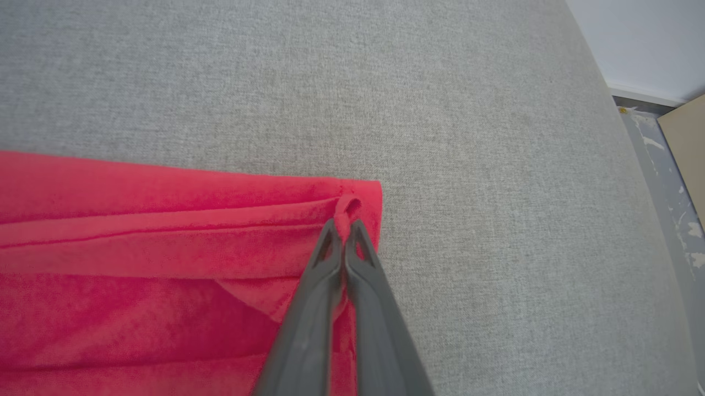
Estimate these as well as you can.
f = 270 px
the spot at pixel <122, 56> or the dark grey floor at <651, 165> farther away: The dark grey floor at <651, 165>.
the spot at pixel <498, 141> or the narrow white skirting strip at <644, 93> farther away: The narrow white skirting strip at <644, 93>.
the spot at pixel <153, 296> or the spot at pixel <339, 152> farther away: The spot at pixel <339, 152>.
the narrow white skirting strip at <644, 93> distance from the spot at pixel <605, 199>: 79.3 cm.
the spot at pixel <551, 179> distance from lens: 16.7 cm.
